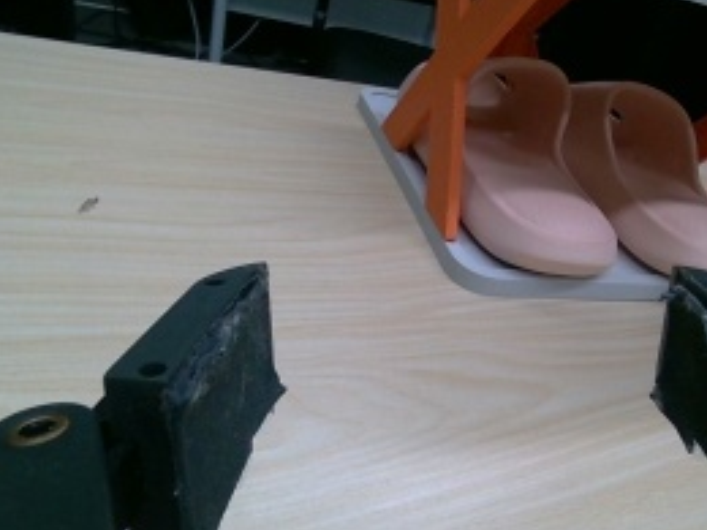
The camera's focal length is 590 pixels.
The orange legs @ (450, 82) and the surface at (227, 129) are 6 in apart.
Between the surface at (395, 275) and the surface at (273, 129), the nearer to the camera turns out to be the surface at (395, 275).
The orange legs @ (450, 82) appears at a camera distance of 13 in.
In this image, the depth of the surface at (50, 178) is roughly 12 in.
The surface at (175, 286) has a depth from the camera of 11 in.
